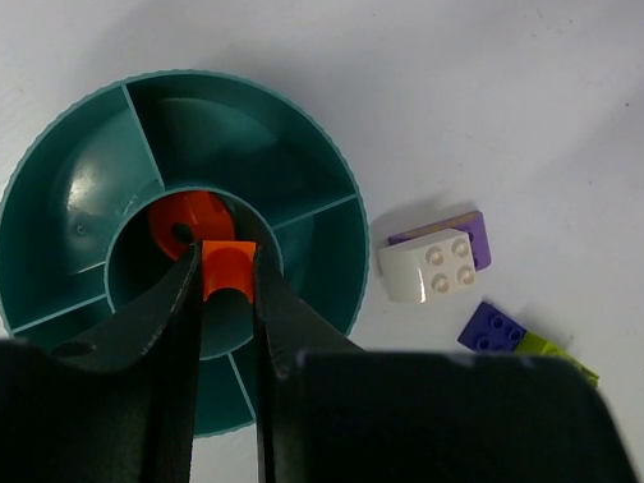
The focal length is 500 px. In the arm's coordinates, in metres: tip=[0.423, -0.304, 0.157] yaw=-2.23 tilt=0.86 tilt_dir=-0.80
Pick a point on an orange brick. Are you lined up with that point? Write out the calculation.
Orange brick: pixel (229, 263)
Going straight down, the gripper lands at: (228, 254)
Error right in the image ≈ 0.000 m
Error up in the image ≈ -0.001 m
Image right, in the arm's axes = (cos(yaw), sin(yaw)) = (cos(-2.23), sin(-2.23)) = (-0.612, -0.790)
Image up, in the arm's axes = (-sin(yaw), cos(yaw)) = (0.790, -0.612)
Move = error right × image right + error up × image up = 0.000 × (-0.612, -0.790) + (-0.001) × (0.790, -0.612) = (-0.001, 0.001) m
New position = tip + move = (0.423, -0.304) + (-0.001, 0.001) = (0.422, -0.303) m
Length of the move = √((-0.001)² + 0.001²) = 0.001 m
Lined up (within 0.02 m)? 0.001 < 0.02, so yes
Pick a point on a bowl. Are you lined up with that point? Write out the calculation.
Bowl: pixel (73, 192)
Going straight down, the gripper lands at: (228, 254)
Error right in the image ≈ -0.066 m
Error up in the image ≈ 0.015 m
Image right, in the arm's axes = (cos(yaw), sin(yaw)) = (cos(-2.23), sin(-2.23)) = (-0.612, -0.790)
Image up, in the arm's axes = (-sin(yaw), cos(yaw)) = (0.790, -0.612)
Move = error right × image right + error up × image up = -0.066 × (-0.612, -0.790) + 0.015 × (0.790, -0.612) = (0.052, 0.043) m
New position = tip + move = (0.423, -0.304) + (0.052, 0.043) = (0.475, -0.261) m
Length of the move = √(0.052² + 0.043²) = 0.067 m
Lined up (within 0.02 m)? 0.067 ≥ 0.02, so no
